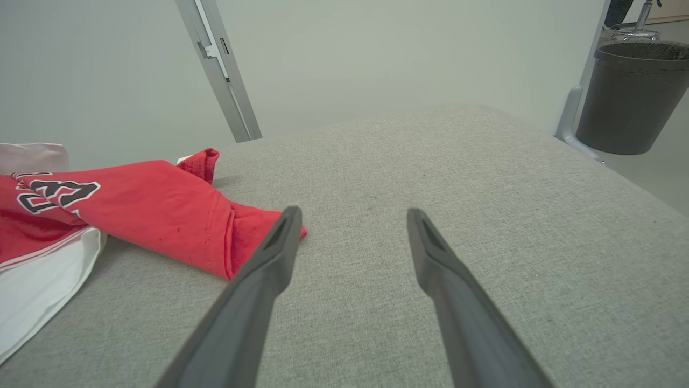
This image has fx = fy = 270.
**Question:** In three-dimensional space, how far apart are the point at (x=61, y=279) and the point at (x=517, y=252)? (in cm) Format: JSON
**Answer:** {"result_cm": 39.0}

**Question:** Tell me how far it is between the point at (x=595, y=339) and the point at (x=110, y=75). (in cm) Format: JSON
**Answer:** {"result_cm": 91.4}

**Question:** depth check: the point at (x=361, y=72) vs the point at (x=255, y=332), which is farther
Format: JSON
**Answer:** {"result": "point at (x=361, y=72)"}

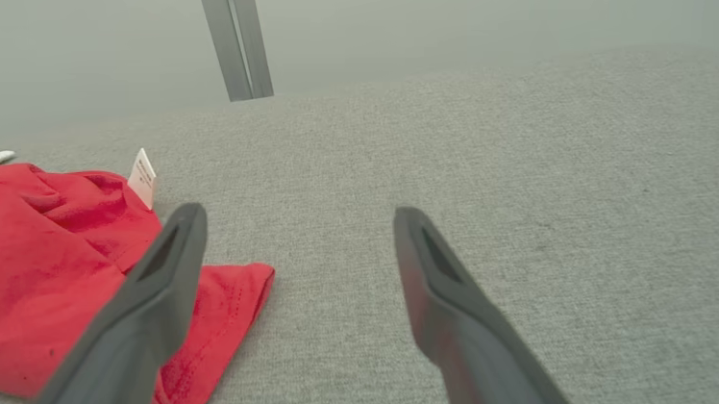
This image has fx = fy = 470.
**Question:** In three-dimensional space, how far apart are the point at (x=231, y=242) and the point at (x=193, y=168)? (in cm) Format: JSON
**Answer:** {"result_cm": 9.6}

**Question:** Tell me how far it is between the point at (x=451, y=57) and the point at (x=680, y=70). (in cm) Format: JSON
**Answer:** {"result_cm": 36.7}

**Question:** depth check: the point at (x=231, y=242) vs the point at (x=395, y=30), which is farther
Format: JSON
**Answer:** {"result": "point at (x=395, y=30)"}

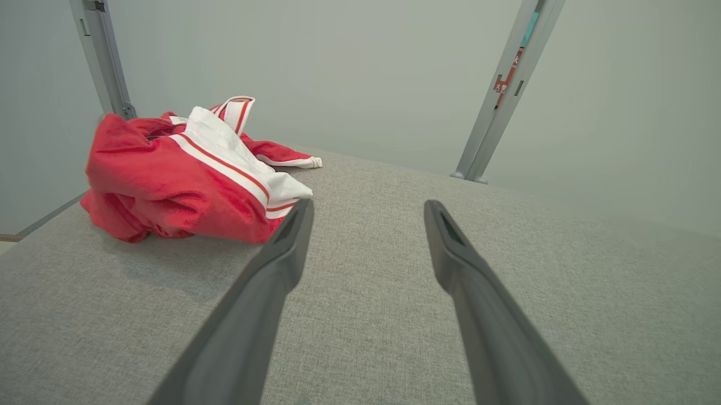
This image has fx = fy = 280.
**Question:** In three-dimensional space, how far apart are the point at (x=245, y=38) and the point at (x=79, y=247)? (in cm) Format: JSON
**Answer:** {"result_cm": 58.5}

**Question:** Tell me how far it is between the point at (x=367, y=68) and the point at (x=633, y=192). (in cm) Format: JSON
**Answer:** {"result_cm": 78.8}

**Question:** depth check: the point at (x=667, y=161) vs the point at (x=79, y=247), which is farther
Format: JSON
**Answer:** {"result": "point at (x=667, y=161)"}

